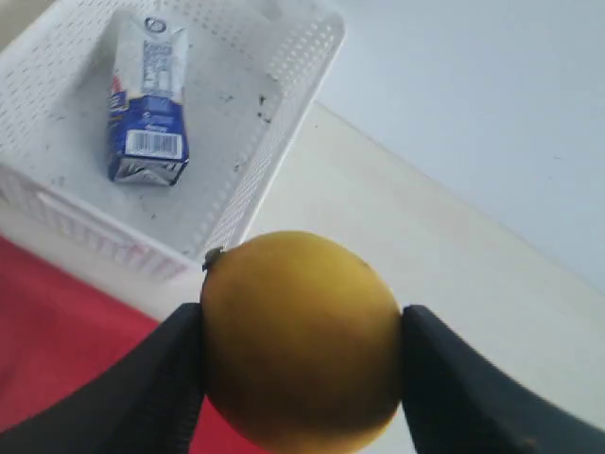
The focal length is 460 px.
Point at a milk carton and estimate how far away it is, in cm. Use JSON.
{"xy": [146, 99], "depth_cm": 29.1}
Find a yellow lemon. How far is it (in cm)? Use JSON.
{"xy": [301, 338], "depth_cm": 9.7}
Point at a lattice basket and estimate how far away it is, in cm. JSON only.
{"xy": [245, 142], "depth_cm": 36.7}
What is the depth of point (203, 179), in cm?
34.2
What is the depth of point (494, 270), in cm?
44.1
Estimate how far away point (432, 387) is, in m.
0.093
